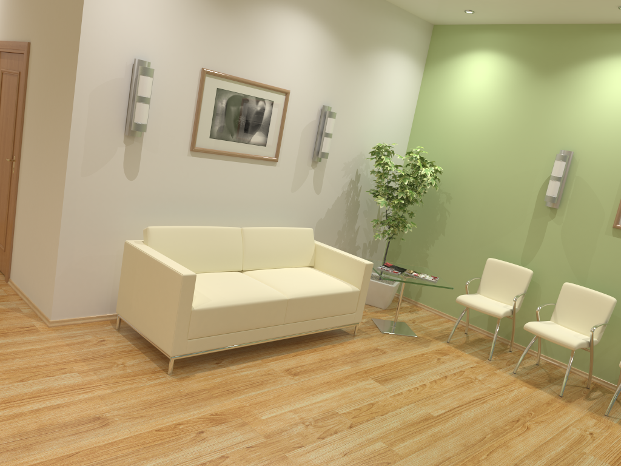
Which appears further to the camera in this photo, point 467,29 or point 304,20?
point 467,29

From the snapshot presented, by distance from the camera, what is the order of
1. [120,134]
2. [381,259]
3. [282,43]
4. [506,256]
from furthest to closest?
[381,259]
[506,256]
[282,43]
[120,134]

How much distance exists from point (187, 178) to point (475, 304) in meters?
3.02

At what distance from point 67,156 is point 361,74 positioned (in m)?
3.22

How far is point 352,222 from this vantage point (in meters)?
6.39

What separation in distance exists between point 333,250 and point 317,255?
8.6 inches

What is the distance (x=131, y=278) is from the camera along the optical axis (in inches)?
162

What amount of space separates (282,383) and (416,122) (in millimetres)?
3956

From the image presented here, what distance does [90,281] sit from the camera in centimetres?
430

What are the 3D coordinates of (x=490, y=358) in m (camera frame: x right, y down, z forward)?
(1.75, 1.23, 5.24)

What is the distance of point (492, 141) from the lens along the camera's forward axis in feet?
19.5

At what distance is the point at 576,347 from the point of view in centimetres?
458

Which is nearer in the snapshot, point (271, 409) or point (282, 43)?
point (271, 409)

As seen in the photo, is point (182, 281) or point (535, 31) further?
point (535, 31)

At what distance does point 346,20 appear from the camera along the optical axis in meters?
5.48

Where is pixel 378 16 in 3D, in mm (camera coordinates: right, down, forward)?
(734, -2332, 5786)

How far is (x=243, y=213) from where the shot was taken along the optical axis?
5202mm

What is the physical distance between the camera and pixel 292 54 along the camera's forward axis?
5.11 m

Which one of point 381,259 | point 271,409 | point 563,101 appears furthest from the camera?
point 381,259

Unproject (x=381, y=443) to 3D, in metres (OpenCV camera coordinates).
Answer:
(0.45, 1.34, 3.41)

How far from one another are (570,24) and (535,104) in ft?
2.69

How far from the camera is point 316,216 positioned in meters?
5.93

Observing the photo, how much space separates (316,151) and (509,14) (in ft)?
7.82
